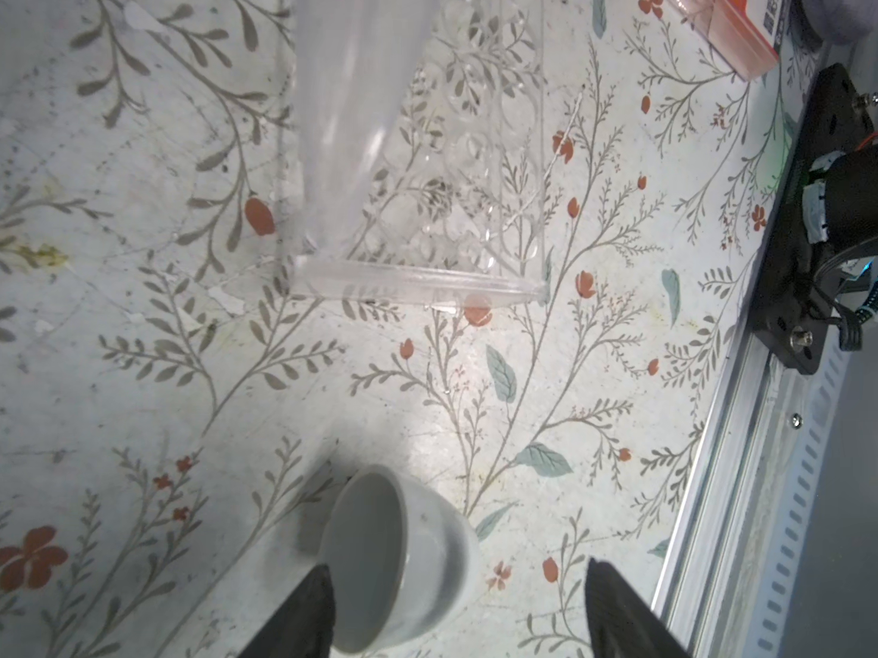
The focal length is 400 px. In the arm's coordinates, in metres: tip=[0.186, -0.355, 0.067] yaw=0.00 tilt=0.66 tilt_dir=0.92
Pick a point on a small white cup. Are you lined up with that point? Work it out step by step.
Small white cup: at (397, 544)
Going straight down, the gripper lands at: (436, 567)
Offset right in the picture: about -0.011 m
Offset up in the picture: about 0.006 m
Picture right, in the arm's axes = (cos(yaw), sin(yaw)) = (cos(0.00), sin(0.00)) = (1.000, 0.000)
Picture up, in the arm's axes = (-sin(yaw), cos(yaw)) = (0.000, 1.000)
Move = offset right * picture right + offset up * picture up = -0.011 * (1.000, 0.000) + 0.006 * (0.000, 1.000) = (-0.011, 0.006) m
Target = tip + move = (0.186, -0.355) + (-0.011, 0.006) = (0.175, -0.349) m
Length of the move = sqrt((-0.011)^2 + 0.006^2) = 0.013 m
Lined up (within 0.02 m)? 0.013 < 0.02, so yes
